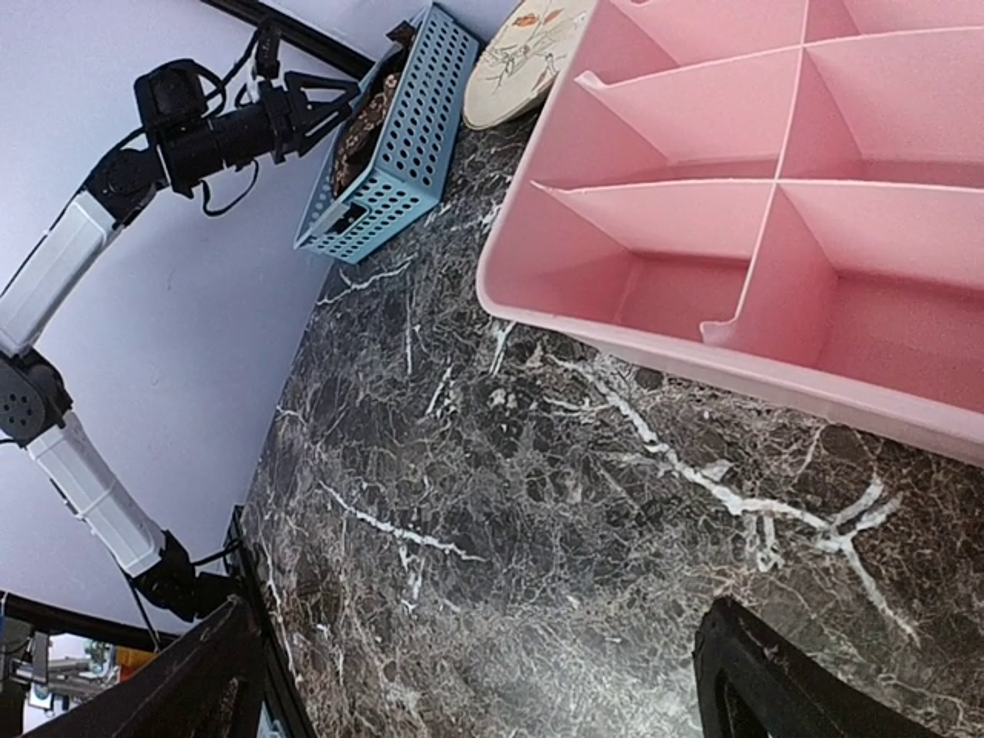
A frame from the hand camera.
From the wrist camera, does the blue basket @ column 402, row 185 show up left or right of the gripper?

Left, judging by the image.

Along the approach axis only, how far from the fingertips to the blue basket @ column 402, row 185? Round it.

About 43 cm.

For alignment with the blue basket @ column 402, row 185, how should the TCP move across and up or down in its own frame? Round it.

Move the gripper 7 cm to the left and 4 cm up.

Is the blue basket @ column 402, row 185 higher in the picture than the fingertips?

Yes.

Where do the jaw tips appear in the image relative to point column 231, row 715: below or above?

In the image, the jaw tips are above point column 231, row 715.

